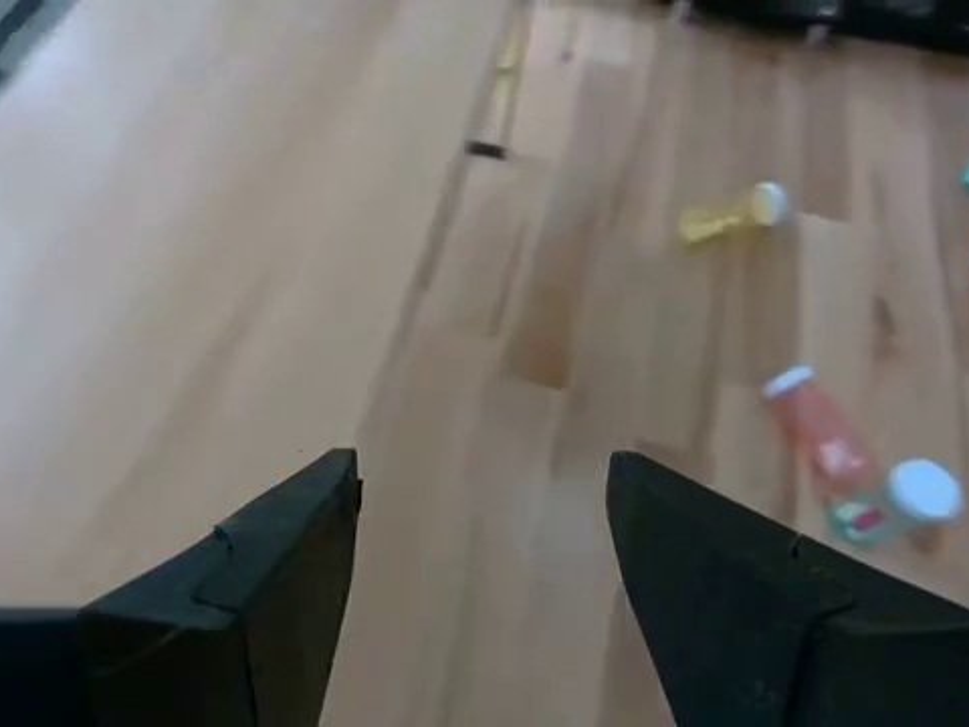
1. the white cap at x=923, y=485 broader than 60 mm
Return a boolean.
False
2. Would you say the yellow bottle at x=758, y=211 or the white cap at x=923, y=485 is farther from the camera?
yellow bottle
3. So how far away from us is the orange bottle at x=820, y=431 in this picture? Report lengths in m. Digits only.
0.359
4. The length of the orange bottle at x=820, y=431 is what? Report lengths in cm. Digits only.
7.2
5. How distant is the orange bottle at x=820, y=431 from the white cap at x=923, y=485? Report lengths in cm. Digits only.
7.7
